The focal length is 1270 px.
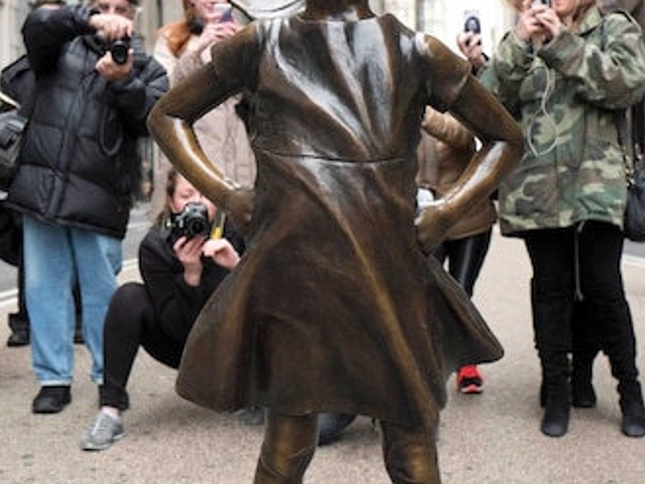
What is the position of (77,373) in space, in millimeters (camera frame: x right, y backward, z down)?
(-1436, -7420, 769)

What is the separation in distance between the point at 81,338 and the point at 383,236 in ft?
20.5

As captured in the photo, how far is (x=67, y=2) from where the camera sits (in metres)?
6.22

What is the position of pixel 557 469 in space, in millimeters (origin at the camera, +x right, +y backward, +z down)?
(928, -4993, 897)

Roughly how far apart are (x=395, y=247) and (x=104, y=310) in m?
3.81

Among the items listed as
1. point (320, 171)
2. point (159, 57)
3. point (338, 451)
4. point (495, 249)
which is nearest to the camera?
point (320, 171)

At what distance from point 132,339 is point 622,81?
244cm

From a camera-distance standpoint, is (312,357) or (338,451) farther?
(338,451)

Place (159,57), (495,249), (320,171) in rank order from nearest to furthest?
(320,171)
(159,57)
(495,249)

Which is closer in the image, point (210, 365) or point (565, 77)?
point (210, 365)

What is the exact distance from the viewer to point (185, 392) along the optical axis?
2.84 metres

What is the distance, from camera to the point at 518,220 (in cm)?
556

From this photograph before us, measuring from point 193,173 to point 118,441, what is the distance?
9.64 feet

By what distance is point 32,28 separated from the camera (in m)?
5.92

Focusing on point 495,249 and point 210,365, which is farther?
point 495,249

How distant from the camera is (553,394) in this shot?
5.72m

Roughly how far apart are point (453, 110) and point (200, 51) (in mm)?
2564

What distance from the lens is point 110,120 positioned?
602 cm

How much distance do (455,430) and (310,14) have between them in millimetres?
3291

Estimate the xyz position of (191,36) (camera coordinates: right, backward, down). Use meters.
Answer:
(-0.65, -6.29, -1.02)

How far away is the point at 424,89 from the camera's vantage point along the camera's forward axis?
2.80 metres

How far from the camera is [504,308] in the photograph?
416 inches

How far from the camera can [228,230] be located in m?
5.60
